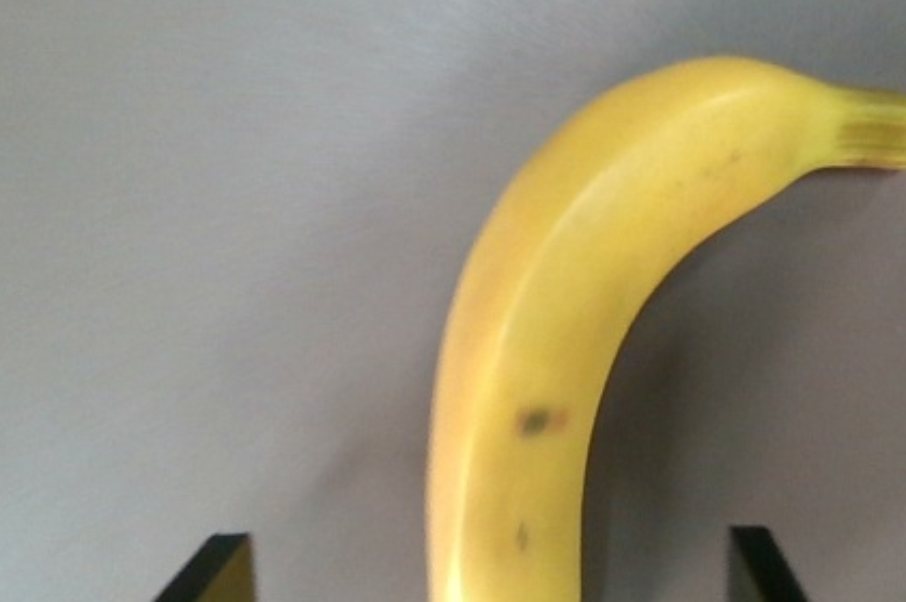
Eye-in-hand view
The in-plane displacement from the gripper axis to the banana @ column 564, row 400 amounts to 13 millimeters right and 29 millimeters up.
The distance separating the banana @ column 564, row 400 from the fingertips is 33 millimeters.
